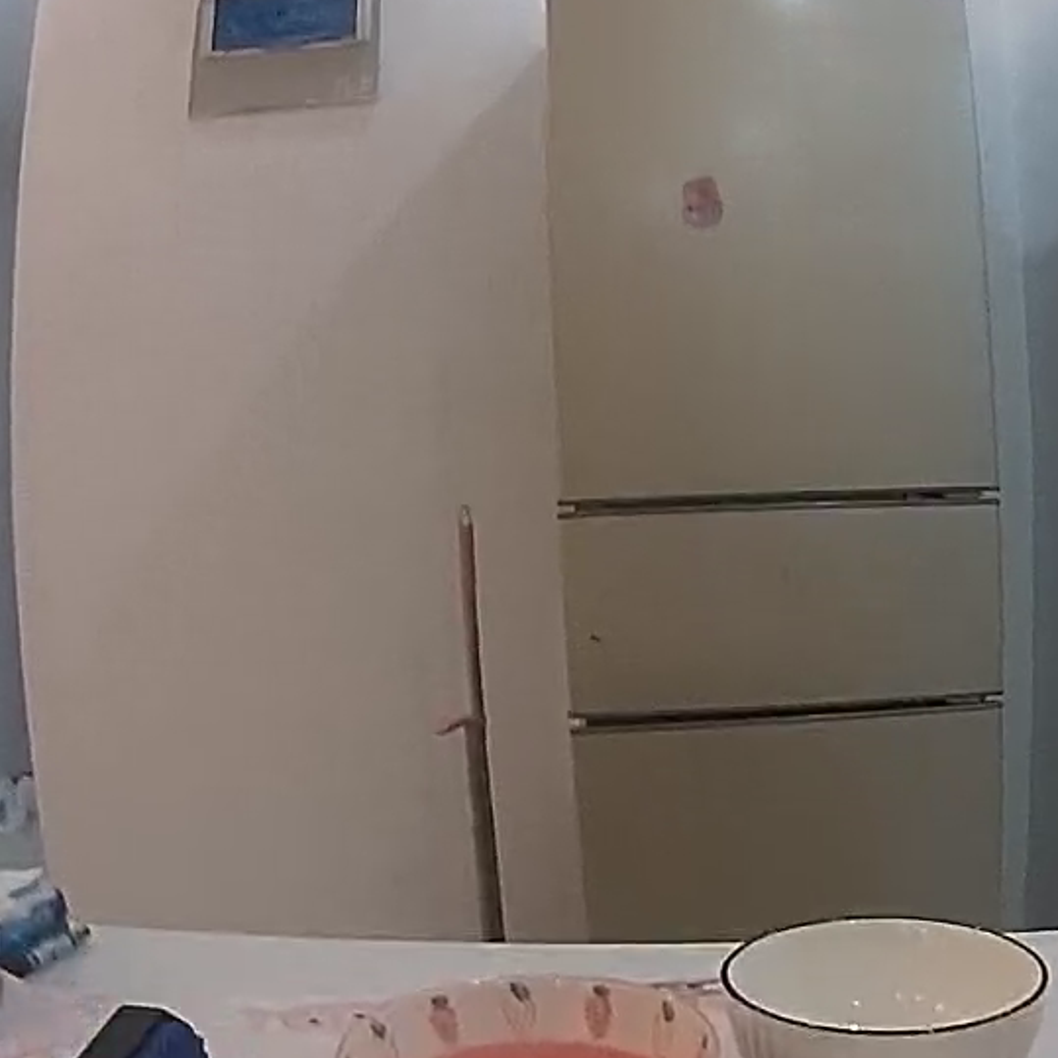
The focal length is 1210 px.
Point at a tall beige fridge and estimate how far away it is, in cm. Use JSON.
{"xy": [764, 106], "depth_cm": 131.3}
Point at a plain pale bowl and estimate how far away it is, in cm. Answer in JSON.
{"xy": [884, 992], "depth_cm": 45.5}
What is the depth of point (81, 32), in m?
1.645
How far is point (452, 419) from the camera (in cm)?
178.9
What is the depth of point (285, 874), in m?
1.834
